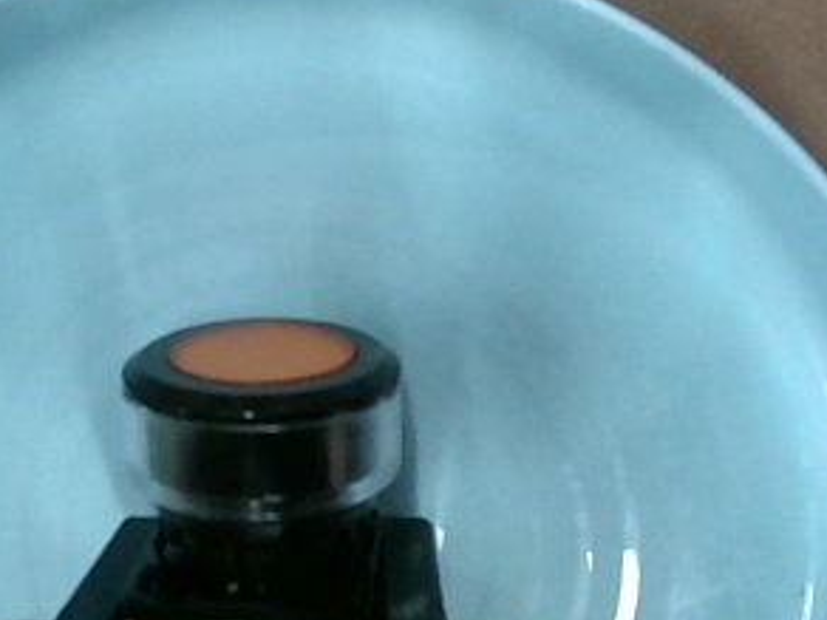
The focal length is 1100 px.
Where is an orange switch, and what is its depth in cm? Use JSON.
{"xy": [259, 491], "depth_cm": 12.7}
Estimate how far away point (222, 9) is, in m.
0.15
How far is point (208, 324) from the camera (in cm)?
15.4
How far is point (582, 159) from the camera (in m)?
0.15
